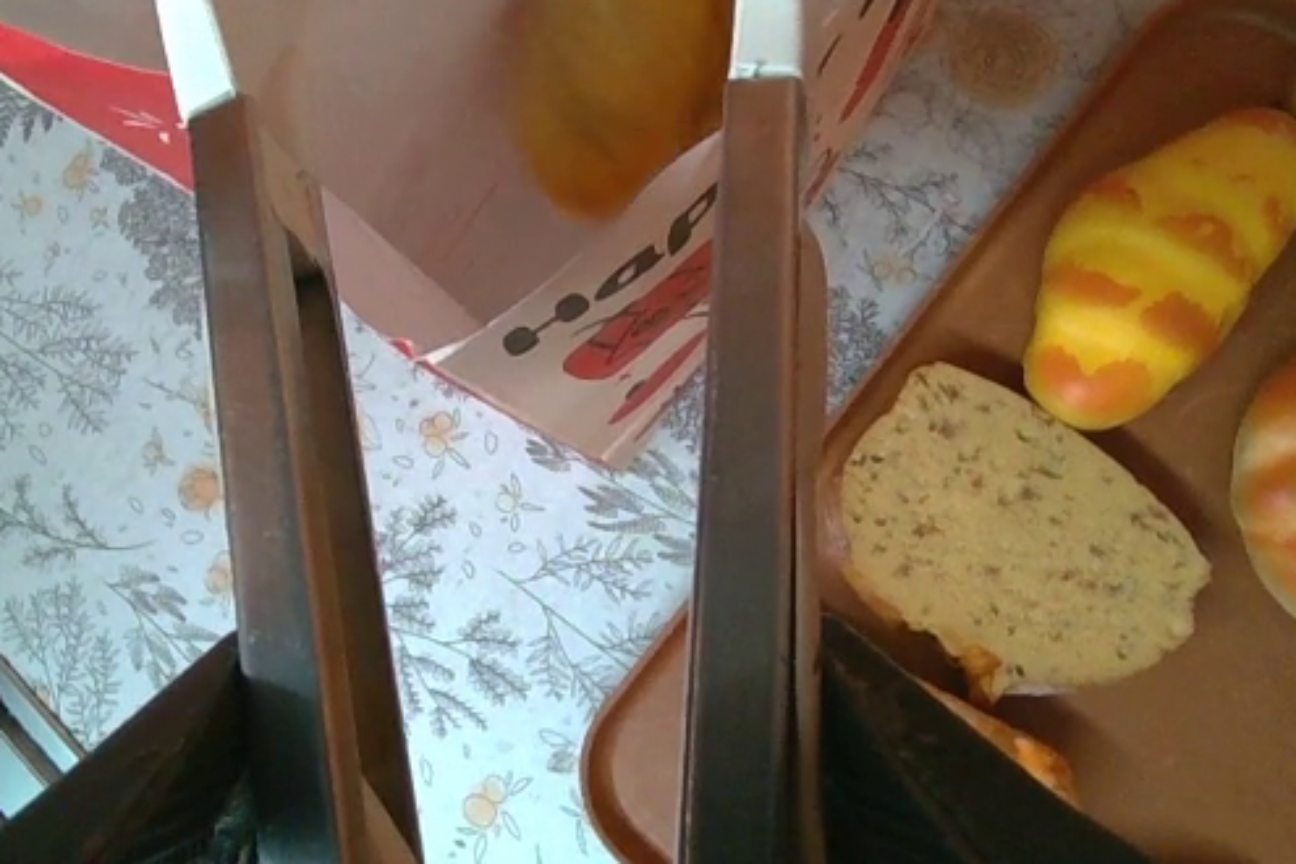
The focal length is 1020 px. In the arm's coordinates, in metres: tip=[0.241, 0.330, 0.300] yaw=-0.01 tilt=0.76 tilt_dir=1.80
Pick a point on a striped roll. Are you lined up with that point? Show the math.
Striped roll: at (1150, 268)
Where the gripper would land, going straight down: (707, 615)
Gap right in the image: about 0.146 m
Gap up in the image: about 0.103 m
Image right, in the arm's axes = (cos(yaw), sin(yaw)) = (cos(-0.01), sin(-0.01)) = (1.000, -0.010)
Image up, in the arm's axes = (-sin(yaw), cos(yaw)) = (0.010, 1.000)
Move = gap right * image right + gap up * image up = 0.146 * (1.000, -0.010) + 0.103 * (0.010, 1.000) = (0.147, 0.102) m
Target = tip + move = (0.241, 0.330) + (0.147, 0.102) = (0.388, 0.432) m
Length of the move = sqrt(0.147^2 + 0.102^2) = 0.179 m
Lined up (within 0.02 m)? 0.179 >= 0.02, so no
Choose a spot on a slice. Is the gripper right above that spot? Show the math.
Slice: at (1019, 530)
Where the gripper would land, going straight down: (707, 615)
Gap right in the image: about 0.102 m
Gap up in the image: about 0.026 m
Image right, in the arm's axes = (cos(yaw), sin(yaw)) = (cos(-0.01), sin(-0.01)) = (1.000, -0.010)
Image up, in the arm's axes = (-sin(yaw), cos(yaw)) = (0.010, 1.000)
Move = gap right * image right + gap up * image up = 0.102 * (1.000, -0.010) + 0.026 * (0.010, 1.000) = (0.102, 0.025) m
Target = tip + move = (0.241, 0.330) + (0.102, 0.025) = (0.343, 0.355) m
Length of the move = sqrt(0.102^2 + 0.025^2) = 0.105 m
Lined up (within 0.02 m)? 0.105 >= 0.02, so no
